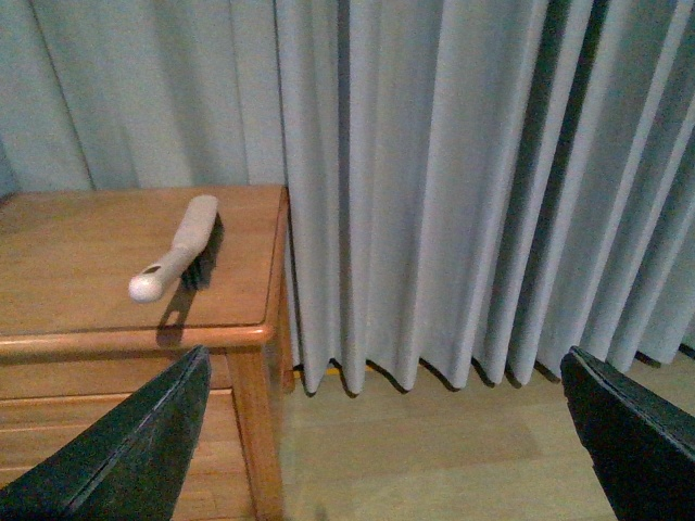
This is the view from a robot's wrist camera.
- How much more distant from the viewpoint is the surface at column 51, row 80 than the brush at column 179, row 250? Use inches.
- approx. 9 in
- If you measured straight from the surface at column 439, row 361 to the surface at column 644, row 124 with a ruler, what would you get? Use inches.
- approx. 26 in
